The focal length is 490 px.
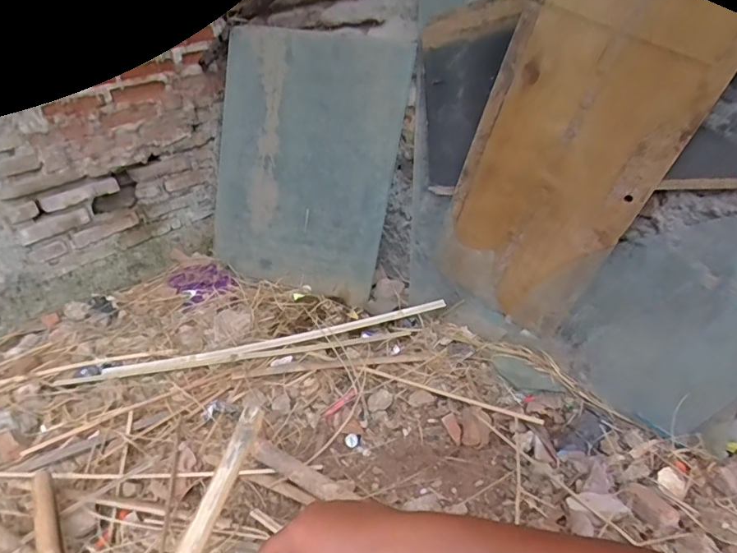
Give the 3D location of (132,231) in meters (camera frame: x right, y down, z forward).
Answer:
(-0.761, -0.145, 1.581)

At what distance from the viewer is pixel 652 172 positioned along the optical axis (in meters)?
0.925

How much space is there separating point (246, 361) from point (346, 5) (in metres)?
0.976

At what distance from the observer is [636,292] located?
1.029m

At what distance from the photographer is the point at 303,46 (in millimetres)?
1348

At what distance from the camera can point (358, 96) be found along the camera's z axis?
51.44 inches

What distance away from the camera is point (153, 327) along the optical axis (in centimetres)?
140.5

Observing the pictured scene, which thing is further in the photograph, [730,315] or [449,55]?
[449,55]

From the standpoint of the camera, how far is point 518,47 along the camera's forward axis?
3.197 ft

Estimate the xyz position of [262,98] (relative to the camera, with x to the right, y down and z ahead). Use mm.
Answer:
(-313, -527, 1450)

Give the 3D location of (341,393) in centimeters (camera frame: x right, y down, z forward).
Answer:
(-6.5, 28.0, 116.9)

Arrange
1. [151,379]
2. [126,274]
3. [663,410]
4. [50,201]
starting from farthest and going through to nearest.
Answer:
[126,274] → [50,201] → [151,379] → [663,410]

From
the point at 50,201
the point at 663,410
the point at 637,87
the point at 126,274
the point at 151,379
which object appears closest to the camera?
the point at 637,87

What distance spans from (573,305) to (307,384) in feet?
2.145

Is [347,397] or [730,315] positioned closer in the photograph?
[730,315]

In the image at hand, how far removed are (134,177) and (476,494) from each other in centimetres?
137.2

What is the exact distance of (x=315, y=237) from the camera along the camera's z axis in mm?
1465

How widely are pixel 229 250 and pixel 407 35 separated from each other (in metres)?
0.884

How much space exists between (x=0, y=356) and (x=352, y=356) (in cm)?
97.0

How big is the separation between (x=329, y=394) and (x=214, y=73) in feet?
3.612

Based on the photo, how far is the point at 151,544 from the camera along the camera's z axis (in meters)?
0.858

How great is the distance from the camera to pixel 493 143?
110.4 cm

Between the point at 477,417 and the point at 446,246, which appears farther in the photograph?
the point at 446,246
